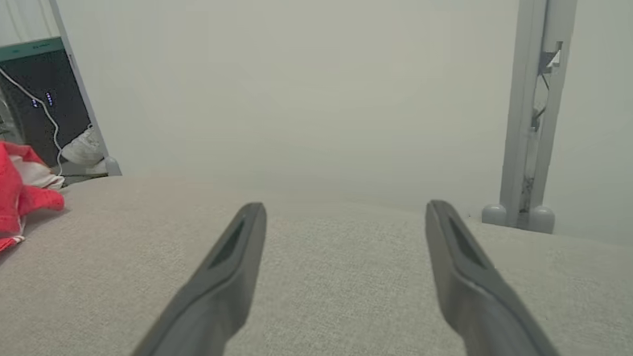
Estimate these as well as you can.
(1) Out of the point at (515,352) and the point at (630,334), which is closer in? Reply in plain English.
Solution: The point at (515,352), by the look of it.
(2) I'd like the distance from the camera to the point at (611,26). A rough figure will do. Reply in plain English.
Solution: Close to 491 millimetres.
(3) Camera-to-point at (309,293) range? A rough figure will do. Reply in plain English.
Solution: Estimated at 308 millimetres.
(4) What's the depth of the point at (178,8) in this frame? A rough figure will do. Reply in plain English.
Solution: 781 millimetres or so.
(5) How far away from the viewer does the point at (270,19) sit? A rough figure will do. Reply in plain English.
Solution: Estimated at 704 millimetres.
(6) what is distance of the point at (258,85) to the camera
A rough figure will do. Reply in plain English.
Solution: I'd say 773 millimetres.
